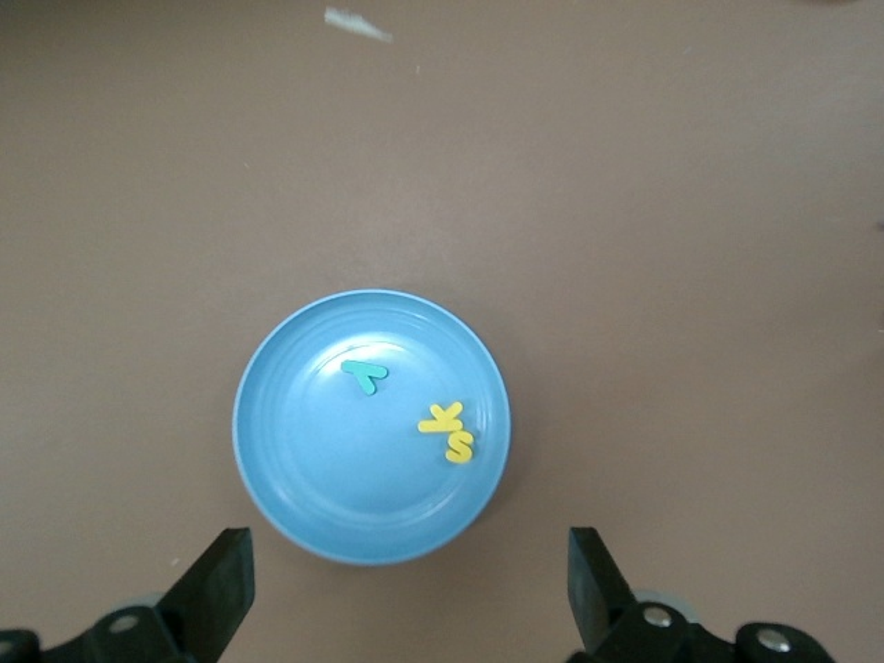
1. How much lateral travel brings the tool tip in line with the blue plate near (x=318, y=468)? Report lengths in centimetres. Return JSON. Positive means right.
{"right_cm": -8.5}
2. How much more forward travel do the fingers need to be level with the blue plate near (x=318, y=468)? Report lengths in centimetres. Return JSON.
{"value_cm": 23.0}
